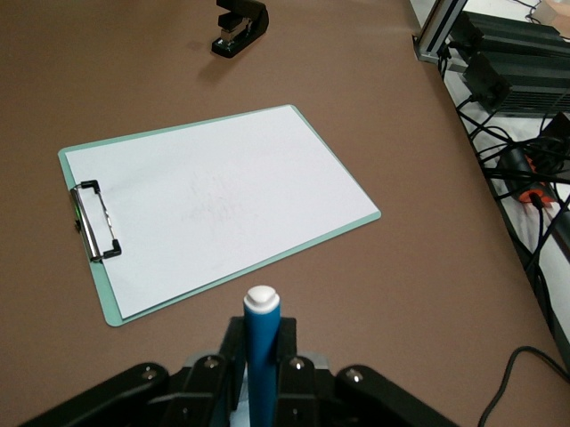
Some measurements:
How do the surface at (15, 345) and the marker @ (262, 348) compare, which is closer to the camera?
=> the marker @ (262, 348)
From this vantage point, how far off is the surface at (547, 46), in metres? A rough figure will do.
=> 0.73 metres
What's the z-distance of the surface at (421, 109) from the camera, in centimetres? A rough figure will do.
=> 58 centimetres
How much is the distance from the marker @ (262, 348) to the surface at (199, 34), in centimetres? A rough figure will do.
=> 59 centimetres
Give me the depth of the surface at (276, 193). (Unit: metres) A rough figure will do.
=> 0.40 metres
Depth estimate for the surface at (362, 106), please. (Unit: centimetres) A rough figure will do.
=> 55 centimetres
